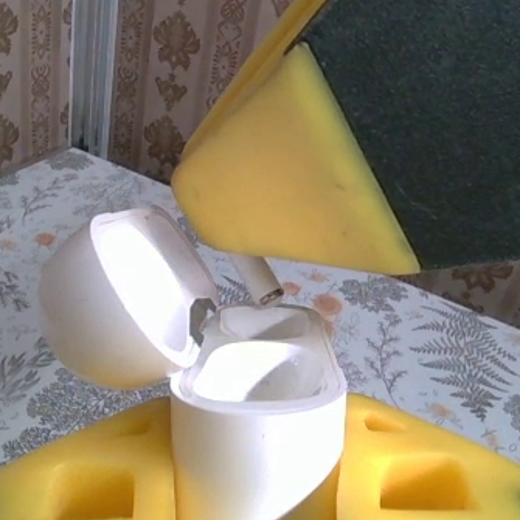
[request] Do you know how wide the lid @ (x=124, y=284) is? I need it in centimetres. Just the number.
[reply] 1.9
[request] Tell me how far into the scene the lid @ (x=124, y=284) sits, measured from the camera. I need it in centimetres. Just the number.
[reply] 6.6
